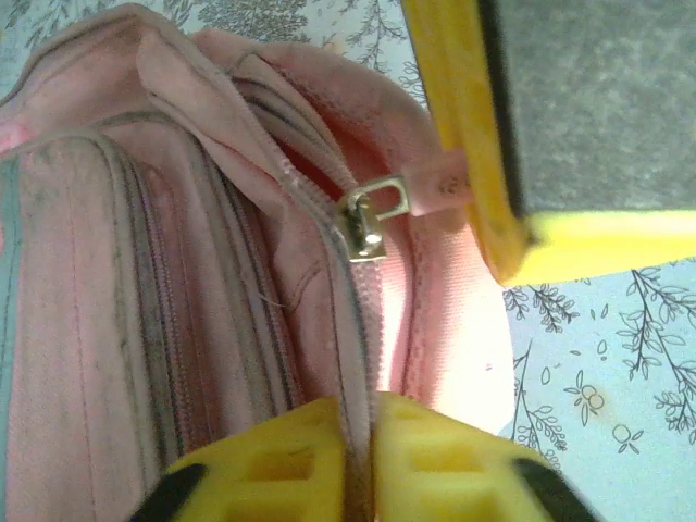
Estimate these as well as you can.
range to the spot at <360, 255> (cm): 8
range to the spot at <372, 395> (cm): 8
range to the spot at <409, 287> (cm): 10
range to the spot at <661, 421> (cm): 15
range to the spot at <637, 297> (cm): 16
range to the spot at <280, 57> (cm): 12
